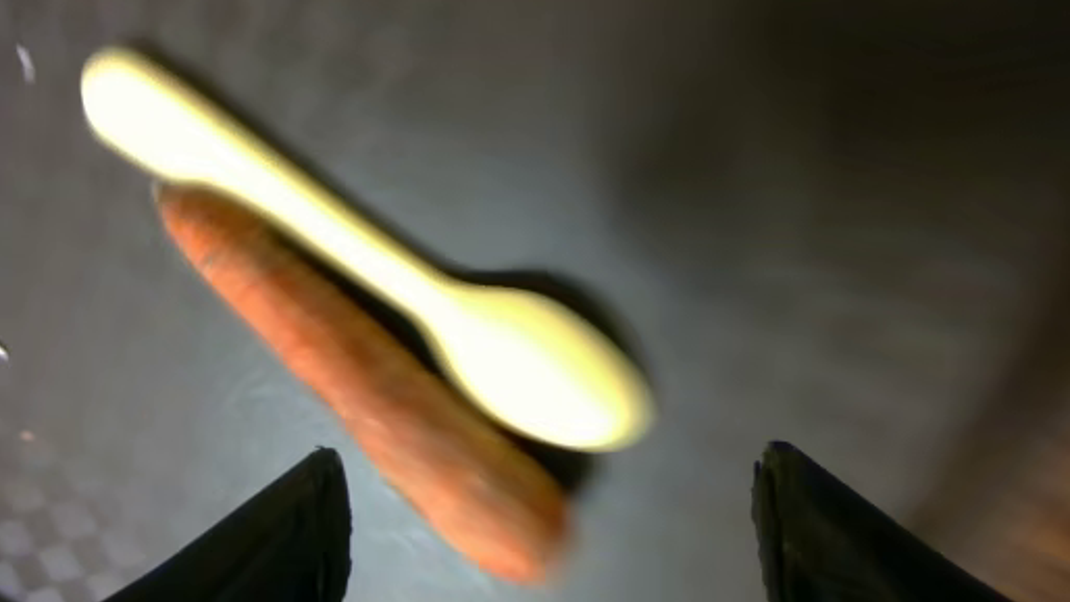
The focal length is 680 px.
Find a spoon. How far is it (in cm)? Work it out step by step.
Location: (533, 363)
Edges: (81, 82), (641, 432)
Size in pixels = √((641 − 81)² + (432 − 82)²) = 660 px
Real size ≈ 16.8 cm
Depth = focal length × real size ÷ size in pixels = 680 × 16.8 ÷ 660 = 17.3 cm
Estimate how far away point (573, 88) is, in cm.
15.4
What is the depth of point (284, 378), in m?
0.18
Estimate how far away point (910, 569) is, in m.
0.06
